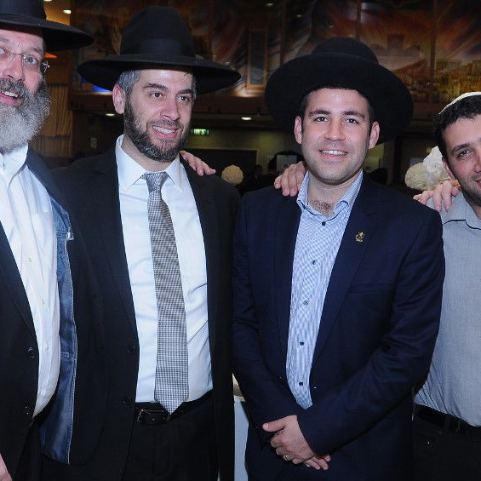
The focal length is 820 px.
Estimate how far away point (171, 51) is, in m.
1.67
